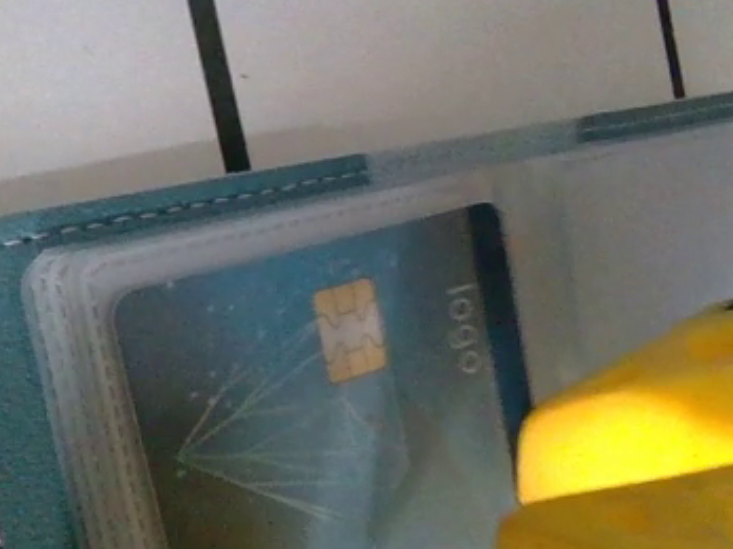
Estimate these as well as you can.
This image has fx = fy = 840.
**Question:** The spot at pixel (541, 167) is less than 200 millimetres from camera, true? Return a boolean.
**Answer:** true

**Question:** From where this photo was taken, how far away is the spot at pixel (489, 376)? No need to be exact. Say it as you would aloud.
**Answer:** one hundred fourteen millimetres

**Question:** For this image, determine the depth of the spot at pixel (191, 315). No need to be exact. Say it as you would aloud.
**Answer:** ninety-one millimetres

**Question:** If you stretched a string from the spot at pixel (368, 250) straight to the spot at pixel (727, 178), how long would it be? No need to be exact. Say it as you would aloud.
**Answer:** ninety-two millimetres

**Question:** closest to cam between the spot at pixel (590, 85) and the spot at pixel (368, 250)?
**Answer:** the spot at pixel (368, 250)

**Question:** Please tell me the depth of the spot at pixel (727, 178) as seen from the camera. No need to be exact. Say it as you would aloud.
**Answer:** one hundred sixty-four millimetres

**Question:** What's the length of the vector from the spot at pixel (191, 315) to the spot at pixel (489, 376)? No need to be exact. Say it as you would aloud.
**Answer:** forty-three millimetres

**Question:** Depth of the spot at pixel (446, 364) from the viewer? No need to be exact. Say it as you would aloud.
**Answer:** one hundred ten millimetres

